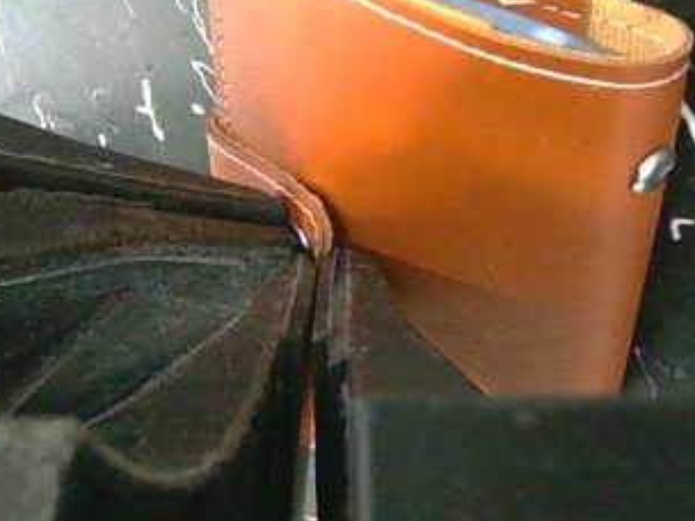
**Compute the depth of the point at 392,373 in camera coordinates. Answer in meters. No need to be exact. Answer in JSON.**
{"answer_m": 0.09}

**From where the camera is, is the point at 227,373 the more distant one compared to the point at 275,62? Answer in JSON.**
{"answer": false}

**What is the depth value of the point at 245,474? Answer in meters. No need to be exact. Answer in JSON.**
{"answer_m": 0.07}

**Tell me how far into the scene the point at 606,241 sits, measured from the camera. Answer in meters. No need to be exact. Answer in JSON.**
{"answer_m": 0.11}

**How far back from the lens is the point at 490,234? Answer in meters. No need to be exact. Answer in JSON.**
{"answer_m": 0.12}

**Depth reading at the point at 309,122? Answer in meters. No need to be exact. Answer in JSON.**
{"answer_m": 0.14}

